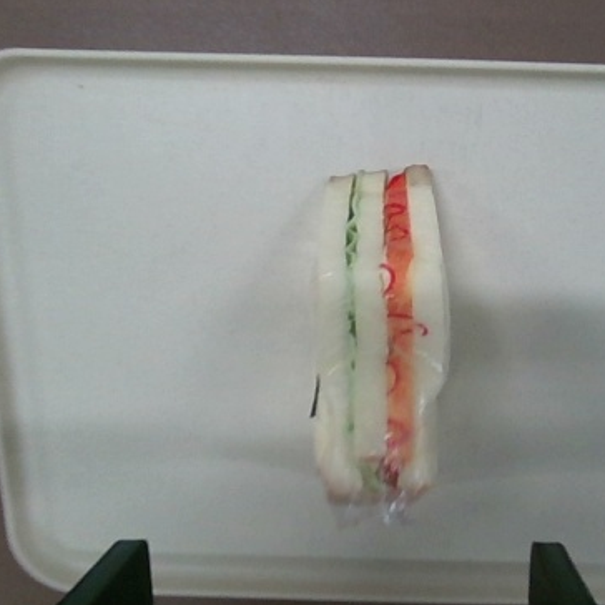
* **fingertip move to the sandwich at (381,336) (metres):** 0.008 to the right; 0.042 up; 0.084 forward
